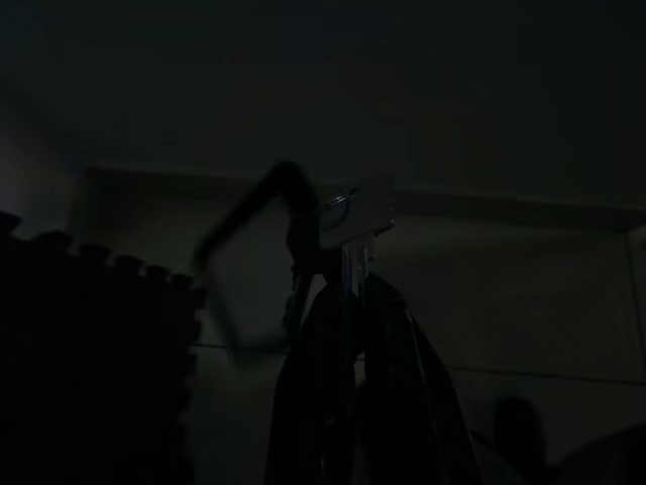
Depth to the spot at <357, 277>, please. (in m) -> approx. 0.108 m
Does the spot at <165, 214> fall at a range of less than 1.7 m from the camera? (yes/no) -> yes
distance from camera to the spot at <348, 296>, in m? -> approx. 0.099 m
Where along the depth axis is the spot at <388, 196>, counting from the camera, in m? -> approx. 0.129 m
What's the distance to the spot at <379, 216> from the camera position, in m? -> approx. 0.124 m
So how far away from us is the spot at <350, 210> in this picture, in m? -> approx. 0.130 m
